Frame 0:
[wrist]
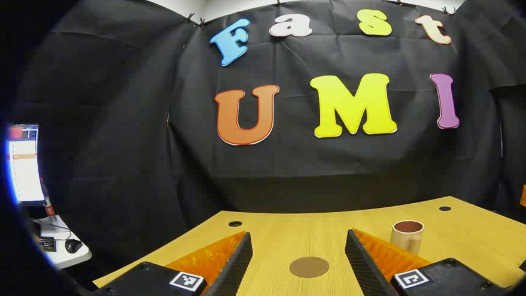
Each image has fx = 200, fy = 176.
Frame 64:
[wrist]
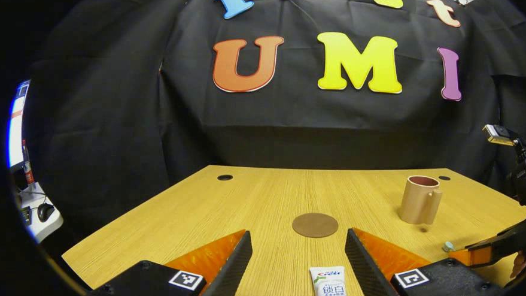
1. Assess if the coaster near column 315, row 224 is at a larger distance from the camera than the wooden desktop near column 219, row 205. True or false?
False
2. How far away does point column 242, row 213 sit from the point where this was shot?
Depth: 14.1 inches.
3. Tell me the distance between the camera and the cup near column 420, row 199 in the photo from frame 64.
9.2 inches from the camera.
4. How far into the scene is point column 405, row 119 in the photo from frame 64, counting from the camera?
Roughly 22.8 inches.
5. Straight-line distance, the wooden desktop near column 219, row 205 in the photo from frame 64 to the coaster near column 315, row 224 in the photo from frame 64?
Roughly 8.2 inches in a straight line.
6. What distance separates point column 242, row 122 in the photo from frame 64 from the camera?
Close to 27.7 inches.
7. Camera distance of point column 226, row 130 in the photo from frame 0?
Point column 226, row 130 in the photo from frame 0 sits about 32.0 inches away.
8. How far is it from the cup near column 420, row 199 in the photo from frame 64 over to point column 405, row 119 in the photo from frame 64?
Best guess: 19.7 inches.
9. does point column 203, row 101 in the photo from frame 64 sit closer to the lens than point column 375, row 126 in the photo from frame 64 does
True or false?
False
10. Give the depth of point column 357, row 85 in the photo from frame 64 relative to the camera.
That's 24.1 inches.
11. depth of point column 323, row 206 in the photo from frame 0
26.7 inches from the camera.
